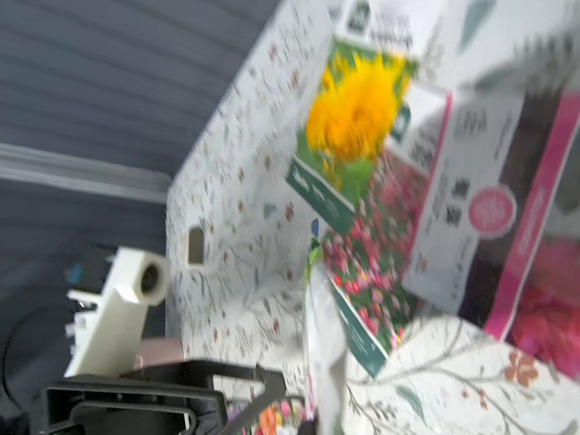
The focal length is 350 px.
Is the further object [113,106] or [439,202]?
[113,106]

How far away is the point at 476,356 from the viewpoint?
0.570ft

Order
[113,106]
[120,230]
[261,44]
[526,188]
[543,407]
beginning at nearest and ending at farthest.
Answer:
[543,407], [526,188], [261,44], [113,106], [120,230]

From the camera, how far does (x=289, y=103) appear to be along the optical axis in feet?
1.271

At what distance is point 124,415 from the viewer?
0.519ft

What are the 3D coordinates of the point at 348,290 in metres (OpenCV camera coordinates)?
(0.047, 0.053, 0.267)

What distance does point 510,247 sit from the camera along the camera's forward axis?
0.547 ft

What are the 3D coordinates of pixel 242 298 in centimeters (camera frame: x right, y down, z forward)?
(-5.7, 9.4, 43.2)

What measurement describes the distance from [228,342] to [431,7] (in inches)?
15.60

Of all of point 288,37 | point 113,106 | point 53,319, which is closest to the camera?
point 288,37

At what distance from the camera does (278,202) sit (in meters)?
0.382

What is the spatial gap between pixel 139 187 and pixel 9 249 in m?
0.250

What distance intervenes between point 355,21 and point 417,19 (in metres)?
0.073

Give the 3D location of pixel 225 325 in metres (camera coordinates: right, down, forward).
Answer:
(-0.083, 0.135, 0.466)

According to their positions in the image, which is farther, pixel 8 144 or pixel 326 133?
pixel 8 144

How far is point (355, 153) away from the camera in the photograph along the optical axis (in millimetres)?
282

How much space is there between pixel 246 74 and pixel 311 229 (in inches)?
10.84

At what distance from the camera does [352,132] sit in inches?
11.35

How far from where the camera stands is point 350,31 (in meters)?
0.306

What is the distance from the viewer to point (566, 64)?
0.157 m

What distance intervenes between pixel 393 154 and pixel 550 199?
10.9cm

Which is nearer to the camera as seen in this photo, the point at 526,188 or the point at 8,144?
the point at 526,188

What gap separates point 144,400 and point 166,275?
0.097 meters
